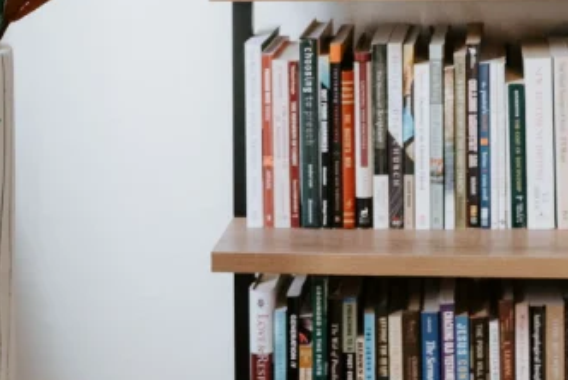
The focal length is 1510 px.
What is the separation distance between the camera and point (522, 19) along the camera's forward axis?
209cm

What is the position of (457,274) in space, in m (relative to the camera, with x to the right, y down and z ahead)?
(0.21, 0.10, 1.82)

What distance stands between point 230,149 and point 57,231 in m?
0.29

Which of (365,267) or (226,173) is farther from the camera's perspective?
(226,173)

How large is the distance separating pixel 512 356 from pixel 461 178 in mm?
240

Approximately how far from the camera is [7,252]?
143cm

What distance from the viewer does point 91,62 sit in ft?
7.22

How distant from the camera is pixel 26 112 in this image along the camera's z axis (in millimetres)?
2228

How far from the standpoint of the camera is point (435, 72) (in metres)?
1.90

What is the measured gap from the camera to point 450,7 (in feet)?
6.87

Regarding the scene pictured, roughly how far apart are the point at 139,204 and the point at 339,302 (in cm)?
40

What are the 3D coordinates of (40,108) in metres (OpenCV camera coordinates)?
(-0.36, -0.12, 2.22)

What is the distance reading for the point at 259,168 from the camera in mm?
1961

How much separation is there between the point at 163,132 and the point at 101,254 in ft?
0.69

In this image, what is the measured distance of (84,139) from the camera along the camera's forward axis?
2222 mm

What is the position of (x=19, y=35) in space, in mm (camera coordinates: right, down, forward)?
(-390, -228, 2202)

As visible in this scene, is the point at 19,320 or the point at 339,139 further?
the point at 19,320

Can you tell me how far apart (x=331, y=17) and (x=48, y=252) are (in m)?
0.56

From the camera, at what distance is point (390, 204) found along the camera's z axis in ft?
6.40

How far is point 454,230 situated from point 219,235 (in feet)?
1.38

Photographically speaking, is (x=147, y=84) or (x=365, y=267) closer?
(x=365, y=267)
